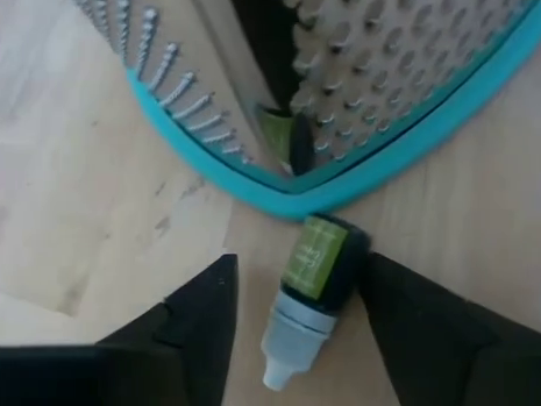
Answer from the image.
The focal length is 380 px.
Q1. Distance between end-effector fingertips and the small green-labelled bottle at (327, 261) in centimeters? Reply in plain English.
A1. roughly 2.4 cm

